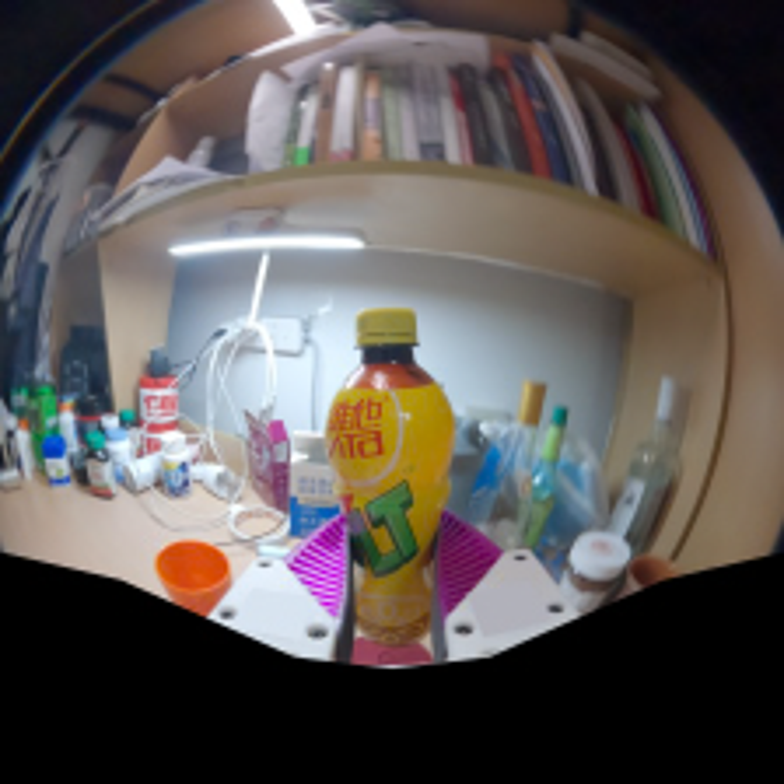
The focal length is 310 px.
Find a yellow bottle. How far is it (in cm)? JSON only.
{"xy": [390, 428], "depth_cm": 9.6}
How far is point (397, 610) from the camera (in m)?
0.112
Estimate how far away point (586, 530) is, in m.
0.344
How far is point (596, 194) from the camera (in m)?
0.204
